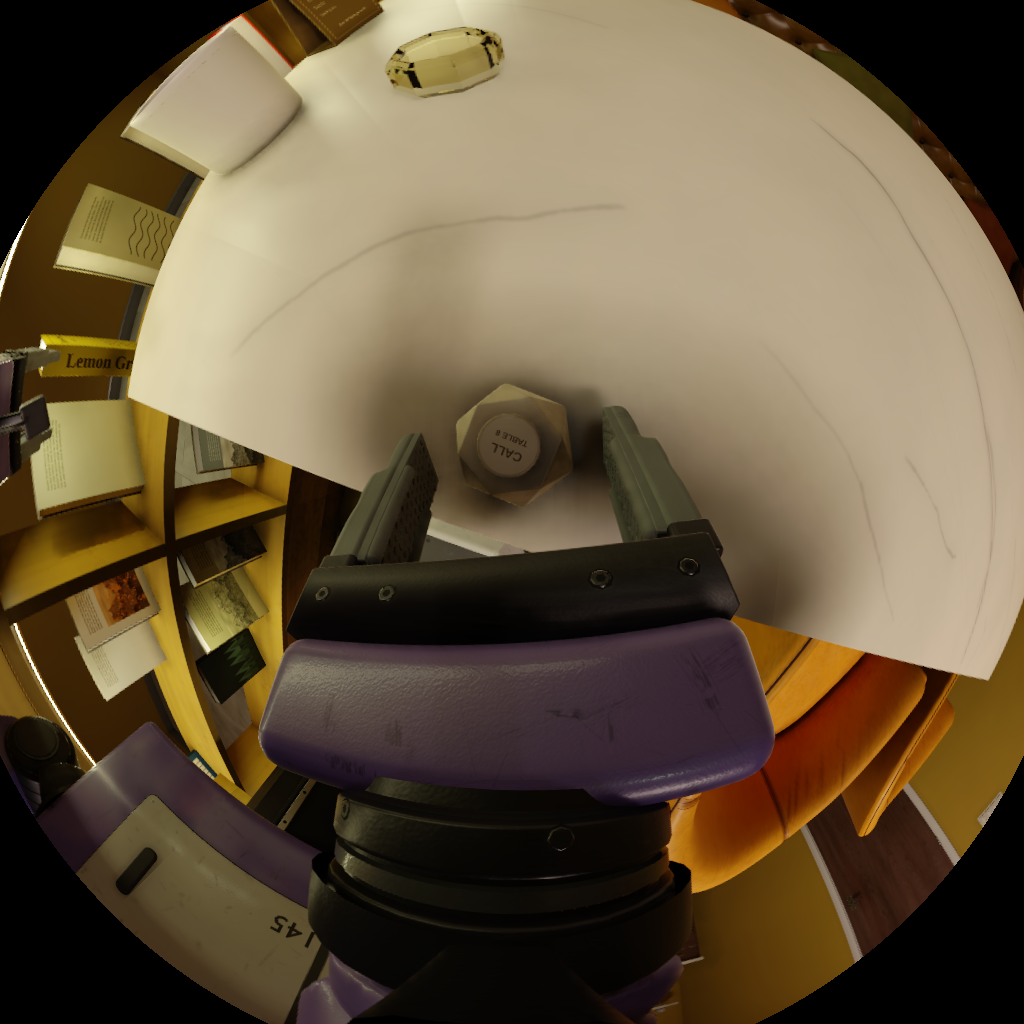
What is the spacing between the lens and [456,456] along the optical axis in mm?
171

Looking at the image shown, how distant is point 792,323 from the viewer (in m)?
0.13

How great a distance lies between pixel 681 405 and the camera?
0.15 m

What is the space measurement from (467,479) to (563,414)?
5.4 centimetres

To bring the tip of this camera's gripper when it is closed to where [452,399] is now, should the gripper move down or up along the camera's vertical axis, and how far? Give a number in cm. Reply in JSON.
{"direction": "up", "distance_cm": 2.7}

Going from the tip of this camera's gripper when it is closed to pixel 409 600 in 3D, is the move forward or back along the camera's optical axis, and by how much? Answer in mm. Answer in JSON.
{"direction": "back", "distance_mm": 86}

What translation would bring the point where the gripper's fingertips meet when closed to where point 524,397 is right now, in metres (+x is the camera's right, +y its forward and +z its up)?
(0.004, -0.014, 0.018)

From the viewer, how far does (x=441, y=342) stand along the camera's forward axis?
0.16 metres

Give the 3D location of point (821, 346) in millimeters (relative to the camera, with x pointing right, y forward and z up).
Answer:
(192, 132, 103)

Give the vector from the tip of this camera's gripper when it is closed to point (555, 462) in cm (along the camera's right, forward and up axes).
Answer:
(1.7, -0.8, -0.9)

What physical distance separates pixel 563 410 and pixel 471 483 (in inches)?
2.15

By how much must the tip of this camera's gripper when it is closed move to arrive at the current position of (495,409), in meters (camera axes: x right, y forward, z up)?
(-0.008, -0.012, 0.013)

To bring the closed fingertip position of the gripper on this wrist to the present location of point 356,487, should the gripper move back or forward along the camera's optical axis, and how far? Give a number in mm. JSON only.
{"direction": "forward", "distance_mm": 30}

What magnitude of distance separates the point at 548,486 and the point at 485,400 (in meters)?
0.05

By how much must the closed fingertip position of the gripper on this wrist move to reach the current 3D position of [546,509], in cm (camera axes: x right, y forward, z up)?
(1.6, 2.1, -2.9)

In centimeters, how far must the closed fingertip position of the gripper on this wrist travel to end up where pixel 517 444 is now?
1.3

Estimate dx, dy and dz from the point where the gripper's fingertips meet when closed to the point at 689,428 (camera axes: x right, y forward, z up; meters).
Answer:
(0.090, 0.005, 0.013)

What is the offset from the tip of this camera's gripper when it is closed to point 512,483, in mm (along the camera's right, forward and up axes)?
(-1, -6, -18)

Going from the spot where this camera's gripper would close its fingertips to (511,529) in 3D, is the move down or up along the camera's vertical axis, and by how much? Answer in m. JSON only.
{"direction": "down", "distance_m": 0.039}

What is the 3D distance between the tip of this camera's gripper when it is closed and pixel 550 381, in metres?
0.04
